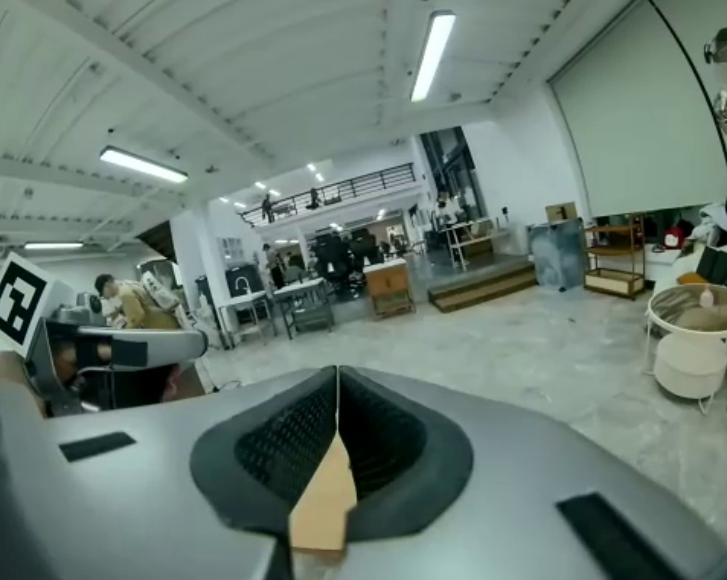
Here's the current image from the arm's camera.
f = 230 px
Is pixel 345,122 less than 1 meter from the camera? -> nope
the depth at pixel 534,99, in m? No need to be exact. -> 2.07 meters
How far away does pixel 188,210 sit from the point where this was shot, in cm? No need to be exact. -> 343 centimeters
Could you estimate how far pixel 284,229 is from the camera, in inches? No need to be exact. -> 175 inches
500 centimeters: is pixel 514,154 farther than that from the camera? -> nope
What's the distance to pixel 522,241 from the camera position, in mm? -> 3528 millimeters
